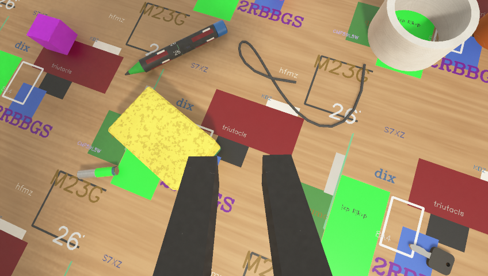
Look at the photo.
| side shift to align with the cube near (52, 34) | 22 centimeters left |
| L/R offset from the gripper to the sponge near (161, 137) | 8 centimeters left |
| the marker near (179, 48) forward distance from tips along the gripper's pointing direction | 23 centimeters |
| sideways alignment to the marker near (179, 48) | 7 centimeters left |
| Image-frame vertical shift to point the fingers at the marker near (179, 48) | Up |
| the key near (436, 259) ahead of fingertips along the gripper's pointing direction | 6 centimeters |
